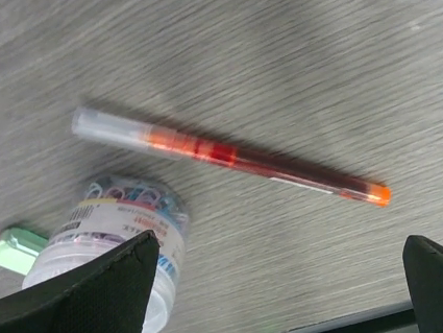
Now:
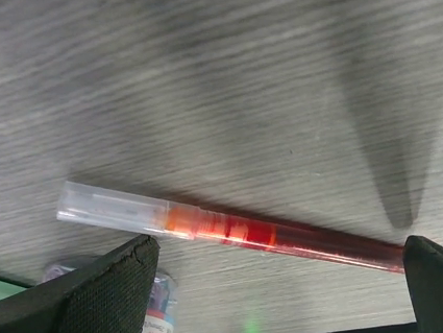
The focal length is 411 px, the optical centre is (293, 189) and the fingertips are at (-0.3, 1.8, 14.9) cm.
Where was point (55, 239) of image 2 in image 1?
[76, 183]
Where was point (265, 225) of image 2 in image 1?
[227, 147]
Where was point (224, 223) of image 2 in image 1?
[193, 143]
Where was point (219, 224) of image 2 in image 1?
[189, 144]
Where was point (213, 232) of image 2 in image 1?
[184, 149]
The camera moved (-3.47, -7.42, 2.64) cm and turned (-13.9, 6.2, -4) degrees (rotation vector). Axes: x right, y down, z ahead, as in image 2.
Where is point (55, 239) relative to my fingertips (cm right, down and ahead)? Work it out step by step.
In image 1: (76, 183)
Lens distortion: small
Without the rotation = (76, 183) rotated by (13.9, -6.2, 4) degrees = (10, 58)
Shift in y = 58 - 239 = -181 px
Pixels from centre = 58 - 189 = -131 px
Depth = (focal length * move down - pixels from centre * move ahead) / shift = (411 * (-7.42) - (-131) * 2.64) / (-181) = (-3049.62 - (-345.84)) / (-181) = -2703.78 / (-181) = 14.9 cm
Right of the camera = (x - centre x) * depth / focal length = (55 - 293) * 14.9 / 411 = -8.6 cm
Down from the camera = (y - centre y) * depth / focal length = (239 - 189) * 14.9 / 411 = 1.8 cm
From the fingertips = (right, down, depth) - fingertips = (-8.6, 1.8, 14.9) - (-0.3, 1.8, 14.9) = (-8.3, 0.0, 0.0) cm
If I closed now, would that point be between the fingertips? no
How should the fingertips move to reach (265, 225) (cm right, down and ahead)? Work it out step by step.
In image 1: (227, 147)
Lens distortion: small
Without the rotation = (227, 147) rotated by (13.9, -6.2, 4) degrees = (182, 32)
Shift in y = 32 - 225 = -193 px
Pixels from centre = 32 - 189 = -157 px
Depth = (focal length * move down - pixels from centre * move ahead) / shift = (411 * (-7.42) - (-157) * 2.64) / (-193) = (-3049.62 - (-414.48)) / (-193) = -2635.14 / (-193) = 13.7 cm
Right of the camera = (x - centre x) * depth / focal length = (265 - 293) * 13.7 / 411 = -0.9 cm
Down from the camera = (y - centre y) * depth / focal length = (225 - 189) * 13.7 / 411 = 1.2 cm
From the fingertips = (right, down, depth) - fingertips = (-0.9, 1.2, 13.7) - (-0.3, 1.8, 14.9) = (-0.6, -0.6, -1.2) cm
If I closed now, would that point be between the fingertips? maybe
